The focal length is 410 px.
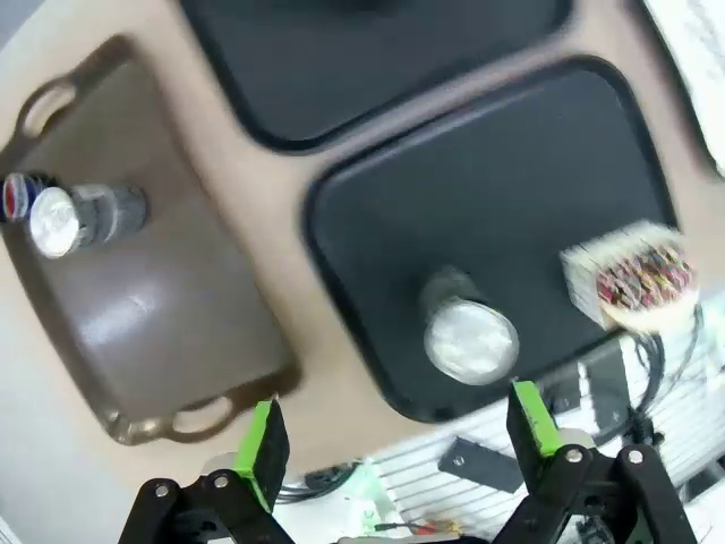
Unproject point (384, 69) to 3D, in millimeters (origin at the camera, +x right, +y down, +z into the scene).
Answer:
(19, -174, 315)

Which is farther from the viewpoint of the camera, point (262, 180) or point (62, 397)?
point (62, 397)

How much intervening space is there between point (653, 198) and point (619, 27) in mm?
171

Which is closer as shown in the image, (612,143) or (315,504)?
(612,143)

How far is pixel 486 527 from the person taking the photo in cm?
61.7

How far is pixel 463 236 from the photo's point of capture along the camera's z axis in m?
0.35

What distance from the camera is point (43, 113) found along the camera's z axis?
33.2 cm

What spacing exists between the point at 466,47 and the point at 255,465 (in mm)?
341

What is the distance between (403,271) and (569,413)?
0.39 m

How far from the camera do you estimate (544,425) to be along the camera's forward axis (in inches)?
4.02

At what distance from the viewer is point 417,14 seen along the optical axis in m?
0.30

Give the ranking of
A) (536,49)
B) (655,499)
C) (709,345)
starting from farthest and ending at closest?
(709,345)
(536,49)
(655,499)

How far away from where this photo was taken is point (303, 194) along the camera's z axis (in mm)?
346

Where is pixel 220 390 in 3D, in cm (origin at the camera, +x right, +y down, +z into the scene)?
(-14.8, 11.7, 40.0)

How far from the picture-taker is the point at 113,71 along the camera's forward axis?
0.32 m

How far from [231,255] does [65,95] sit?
0.27m

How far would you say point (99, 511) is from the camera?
1.658 ft

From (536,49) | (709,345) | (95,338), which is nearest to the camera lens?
(536,49)

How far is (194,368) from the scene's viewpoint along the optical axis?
39.6 centimetres

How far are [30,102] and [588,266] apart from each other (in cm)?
56.8

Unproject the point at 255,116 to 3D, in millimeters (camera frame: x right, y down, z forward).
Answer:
(-93, -140, 331)

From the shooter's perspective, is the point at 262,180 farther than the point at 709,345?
No

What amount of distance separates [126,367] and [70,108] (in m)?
0.29
